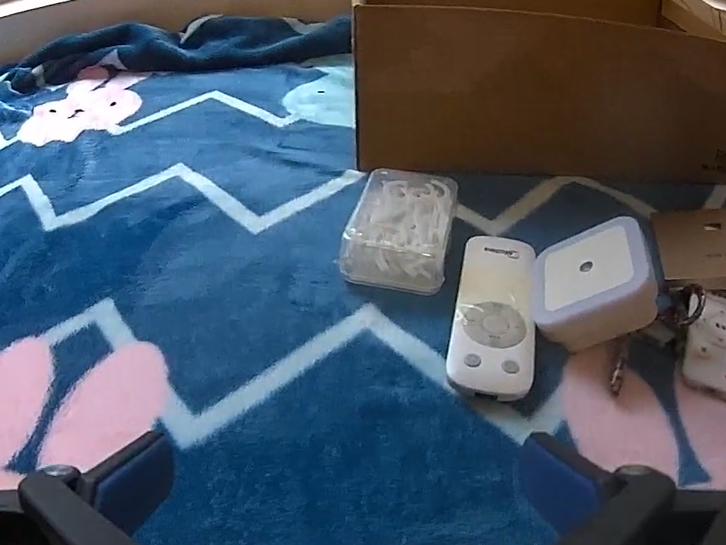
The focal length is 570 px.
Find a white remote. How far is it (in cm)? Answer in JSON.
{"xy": [489, 358], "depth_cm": 26.2}
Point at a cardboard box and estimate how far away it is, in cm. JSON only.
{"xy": [489, 64], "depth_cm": 34.9}
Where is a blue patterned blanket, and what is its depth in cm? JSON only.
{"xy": [106, 251], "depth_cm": 35.3}
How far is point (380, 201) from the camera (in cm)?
33.2
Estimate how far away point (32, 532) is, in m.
0.084
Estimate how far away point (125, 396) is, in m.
0.265
